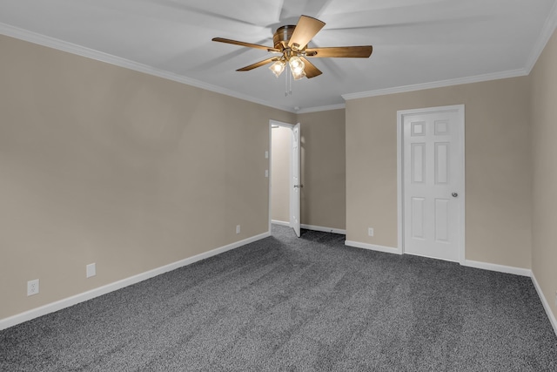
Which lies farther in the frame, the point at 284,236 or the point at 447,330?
the point at 284,236

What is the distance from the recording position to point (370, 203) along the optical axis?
14.5 feet

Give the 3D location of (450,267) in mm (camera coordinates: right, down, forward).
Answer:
(2138, 1007, 3721)

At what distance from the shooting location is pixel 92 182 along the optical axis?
288 cm

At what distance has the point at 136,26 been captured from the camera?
7.64 feet

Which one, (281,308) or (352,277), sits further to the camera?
(352,277)

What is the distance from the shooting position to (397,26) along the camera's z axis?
7.52 ft

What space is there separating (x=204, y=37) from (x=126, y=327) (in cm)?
244

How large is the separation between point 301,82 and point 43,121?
9.04 feet

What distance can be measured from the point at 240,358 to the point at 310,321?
697 mm

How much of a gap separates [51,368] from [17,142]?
5.64ft

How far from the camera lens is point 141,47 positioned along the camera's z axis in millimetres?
2740

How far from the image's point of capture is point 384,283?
3223 mm

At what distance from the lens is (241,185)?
4.61 m

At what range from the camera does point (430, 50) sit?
280 cm

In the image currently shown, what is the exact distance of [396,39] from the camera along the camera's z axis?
2.53 m

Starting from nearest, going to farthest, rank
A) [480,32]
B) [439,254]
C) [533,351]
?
1. [533,351]
2. [480,32]
3. [439,254]

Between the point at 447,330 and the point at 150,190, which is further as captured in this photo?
the point at 150,190

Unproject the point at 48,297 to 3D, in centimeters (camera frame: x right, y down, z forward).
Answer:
(-200, 97, 260)

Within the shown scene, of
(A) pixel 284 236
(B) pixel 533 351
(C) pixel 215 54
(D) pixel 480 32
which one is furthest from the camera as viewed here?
(A) pixel 284 236

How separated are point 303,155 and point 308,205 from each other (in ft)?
3.18

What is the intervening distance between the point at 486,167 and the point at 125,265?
4.26 metres

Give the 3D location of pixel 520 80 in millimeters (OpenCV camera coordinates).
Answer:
(2720, -1186, 3369)
